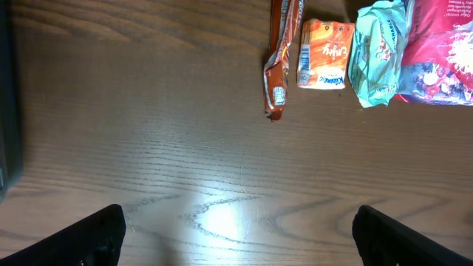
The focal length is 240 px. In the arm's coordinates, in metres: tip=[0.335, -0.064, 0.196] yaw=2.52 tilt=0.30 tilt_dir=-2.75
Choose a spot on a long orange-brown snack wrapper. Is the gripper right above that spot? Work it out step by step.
Long orange-brown snack wrapper: at (278, 63)
Going straight down, the gripper lands at: (210, 127)
Error right in the image ≈ 0.071 m
Error up in the image ≈ 0.074 m
Image right, in the arm's axes = (cos(yaw), sin(yaw)) = (cos(2.52), sin(2.52)) = (-0.813, 0.582)
Image up, in the arm's axes = (-sin(yaw), cos(yaw)) = (-0.582, -0.813)
Move = error right · image right + error up · image up = 0.071 · (-0.813, 0.582) + 0.074 · (-0.582, -0.813) = (-0.101, -0.019) m
Goal = tip + move = (0.335, -0.064) + (-0.101, -0.019) = (0.234, -0.083) m
Distance to move = √((-0.101)² + (-0.019)²) = 0.103 m
Lined up (within 0.02 m)? 0.103 ≥ 0.02, so no
